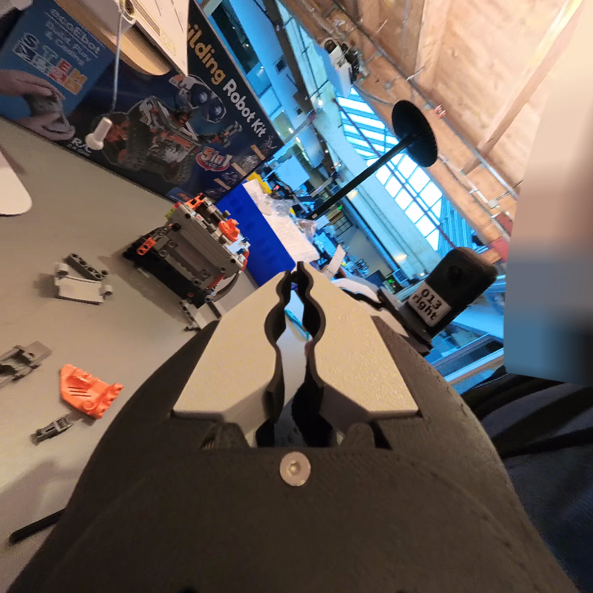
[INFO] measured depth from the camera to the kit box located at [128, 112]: 30.5 centimeters.
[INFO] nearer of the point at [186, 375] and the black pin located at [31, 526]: The point at [186, 375].
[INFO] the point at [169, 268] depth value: 29.9 centimeters.
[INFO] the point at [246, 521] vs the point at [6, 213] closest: The point at [246, 521].
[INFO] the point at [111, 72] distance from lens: 26.6 centimeters.
